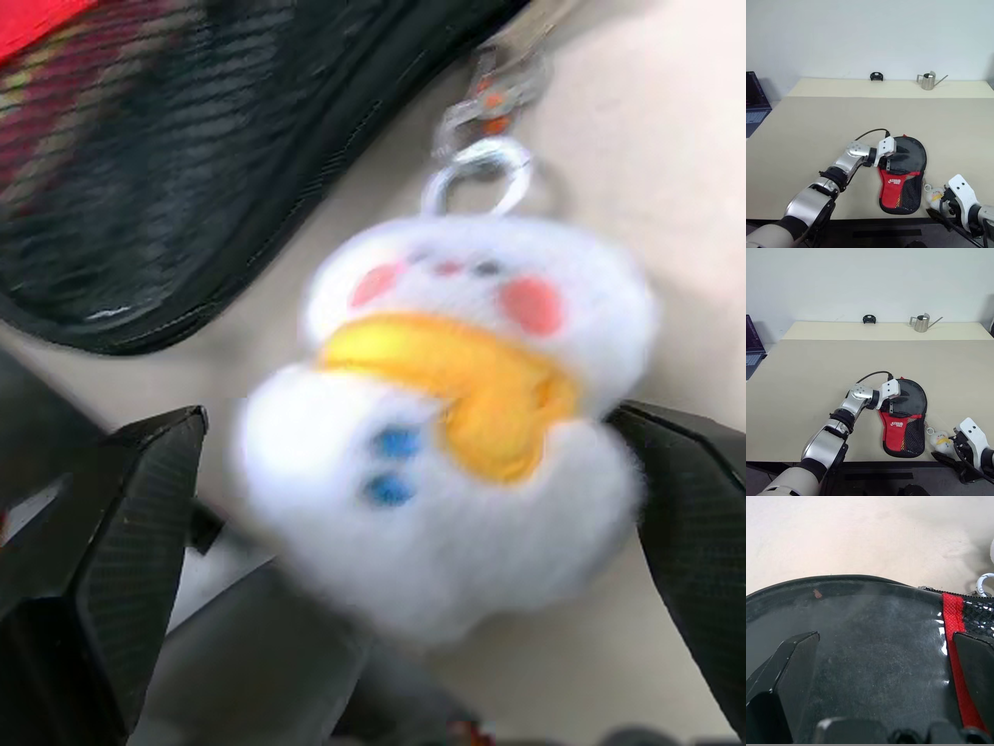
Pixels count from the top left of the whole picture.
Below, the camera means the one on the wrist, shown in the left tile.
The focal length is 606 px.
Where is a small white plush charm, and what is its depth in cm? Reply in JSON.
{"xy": [450, 421], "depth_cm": 7.9}
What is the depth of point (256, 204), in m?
0.113
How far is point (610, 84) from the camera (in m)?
0.113
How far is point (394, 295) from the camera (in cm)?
9.0
